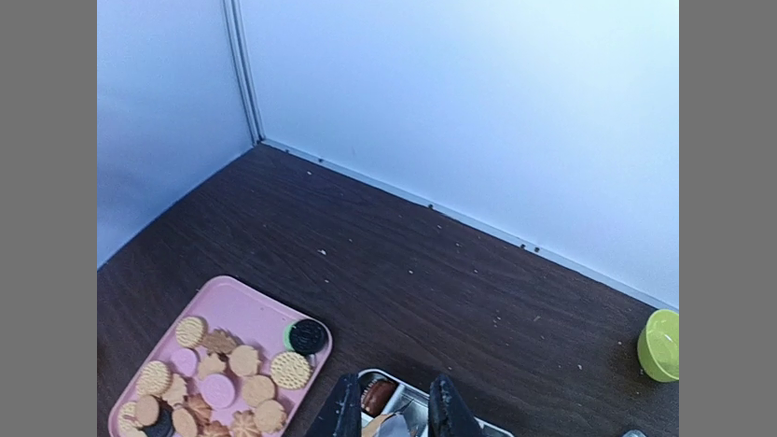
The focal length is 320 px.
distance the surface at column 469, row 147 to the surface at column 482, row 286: 211 millimeters
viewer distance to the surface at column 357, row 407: 79 millimeters
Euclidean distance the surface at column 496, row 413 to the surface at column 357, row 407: 319 millimeters
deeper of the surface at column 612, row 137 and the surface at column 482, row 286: the surface at column 482, row 286
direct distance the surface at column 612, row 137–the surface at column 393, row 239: 362 millimeters
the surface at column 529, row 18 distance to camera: 309 millimeters
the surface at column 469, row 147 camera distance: 475 millimeters
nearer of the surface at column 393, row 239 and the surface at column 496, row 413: the surface at column 496, row 413
